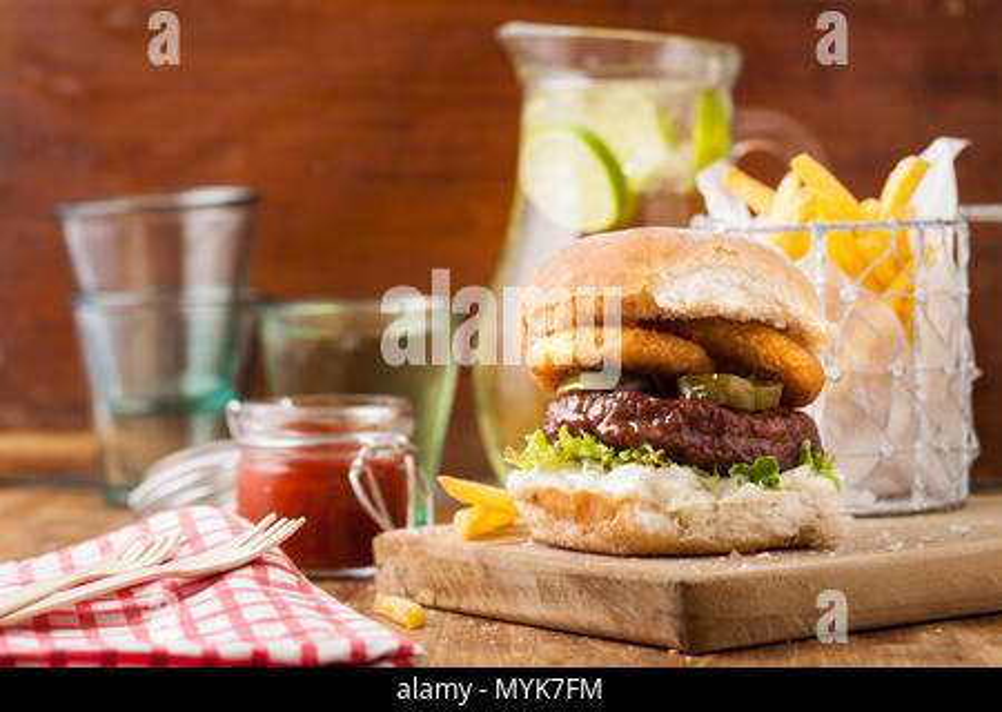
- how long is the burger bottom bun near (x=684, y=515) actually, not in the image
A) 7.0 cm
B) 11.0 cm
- B) 11.0 cm
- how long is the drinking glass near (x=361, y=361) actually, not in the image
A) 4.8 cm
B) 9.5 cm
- B) 9.5 cm
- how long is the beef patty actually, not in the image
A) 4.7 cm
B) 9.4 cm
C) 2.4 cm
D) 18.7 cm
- B) 9.4 cm
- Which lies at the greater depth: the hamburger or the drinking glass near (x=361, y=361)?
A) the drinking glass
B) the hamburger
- A) the drinking glass
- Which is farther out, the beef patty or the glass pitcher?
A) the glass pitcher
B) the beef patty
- A) the glass pitcher
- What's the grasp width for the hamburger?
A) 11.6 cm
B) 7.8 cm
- A) 11.6 cm
